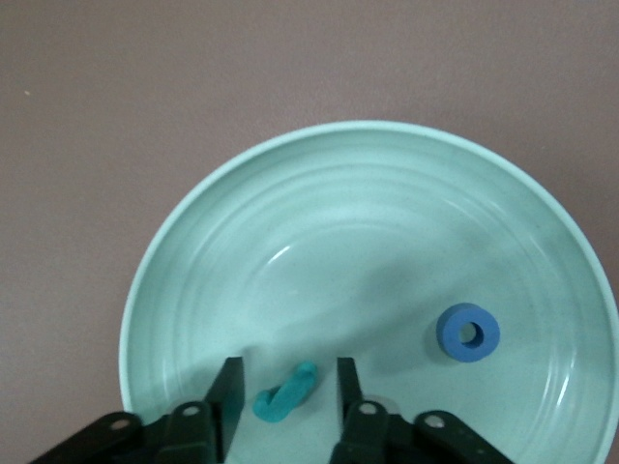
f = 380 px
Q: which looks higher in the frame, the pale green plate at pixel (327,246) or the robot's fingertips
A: The pale green plate at pixel (327,246) is higher in the frame.
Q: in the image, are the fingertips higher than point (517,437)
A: Yes.
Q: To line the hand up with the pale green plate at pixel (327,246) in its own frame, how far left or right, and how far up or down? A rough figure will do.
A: To line the gripper up with the pale green plate at pixel (327,246) in its own frame, it should move 17 mm to the right and 58 mm up.
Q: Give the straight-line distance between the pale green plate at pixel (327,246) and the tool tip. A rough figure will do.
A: Distance from the claw tips to the pale green plate is estimated at 60 mm.
